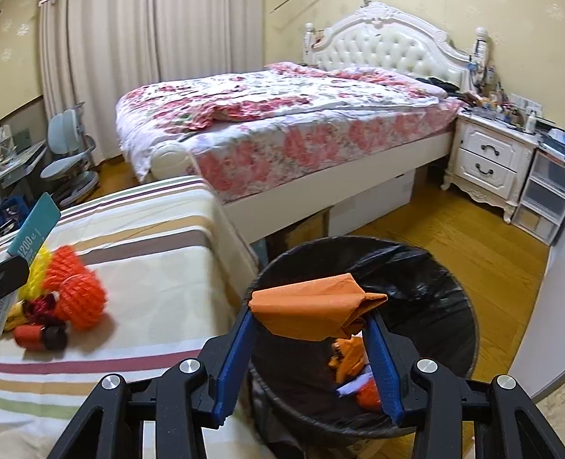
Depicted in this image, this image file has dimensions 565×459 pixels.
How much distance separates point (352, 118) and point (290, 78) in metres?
1.19

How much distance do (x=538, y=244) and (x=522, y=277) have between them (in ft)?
1.37

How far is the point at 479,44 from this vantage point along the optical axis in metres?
1.19

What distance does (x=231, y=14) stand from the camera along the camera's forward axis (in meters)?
2.33

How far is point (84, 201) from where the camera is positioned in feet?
6.05

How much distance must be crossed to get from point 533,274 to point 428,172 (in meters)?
1.04

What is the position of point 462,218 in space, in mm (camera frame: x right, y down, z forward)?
(1023, -77, 1339)

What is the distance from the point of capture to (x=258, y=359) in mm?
258

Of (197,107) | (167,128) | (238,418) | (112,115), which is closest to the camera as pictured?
(238,418)

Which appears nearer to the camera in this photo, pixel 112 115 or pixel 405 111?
pixel 405 111

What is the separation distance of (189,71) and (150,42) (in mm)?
567

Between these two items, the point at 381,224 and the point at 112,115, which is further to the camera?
the point at 112,115

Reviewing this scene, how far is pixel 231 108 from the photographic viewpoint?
2.355 feet

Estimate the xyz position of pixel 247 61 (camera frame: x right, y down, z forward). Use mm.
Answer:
(-448, -1954, 2763)

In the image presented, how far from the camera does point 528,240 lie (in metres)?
1.14

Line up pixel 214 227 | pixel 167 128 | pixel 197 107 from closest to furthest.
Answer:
pixel 214 227, pixel 167 128, pixel 197 107

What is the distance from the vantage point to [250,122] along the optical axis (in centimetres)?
73.5

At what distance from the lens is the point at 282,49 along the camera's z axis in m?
2.87

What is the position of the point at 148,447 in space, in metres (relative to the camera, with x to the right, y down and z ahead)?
(-0.089, 0.133, 0.117)

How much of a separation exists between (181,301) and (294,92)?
3.296 feet

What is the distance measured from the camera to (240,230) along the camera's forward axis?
2.788ft

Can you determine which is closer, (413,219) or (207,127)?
(207,127)

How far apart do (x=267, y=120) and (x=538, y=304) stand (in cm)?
126.2
